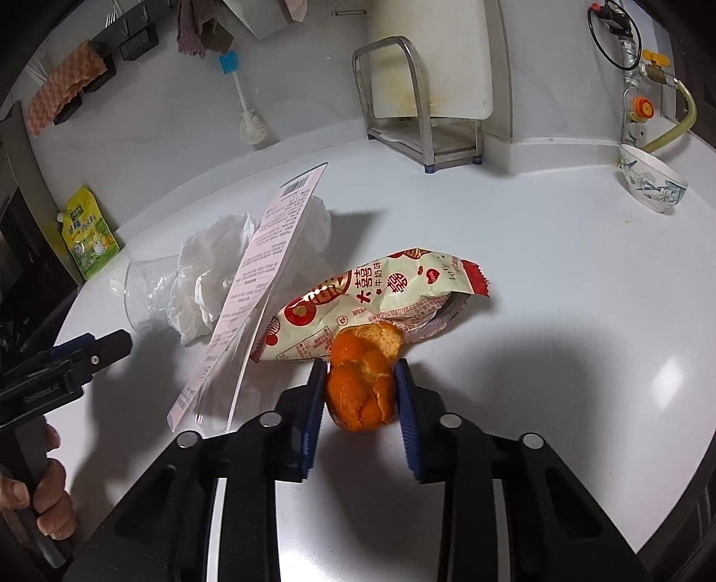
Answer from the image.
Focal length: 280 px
Under 0.2 m from the camera, point (389,515)?
Answer: yep
depth of point (293,241)
Answer: 0.147 m
depth from camera for point (247,150)
Answer: 0.395 m
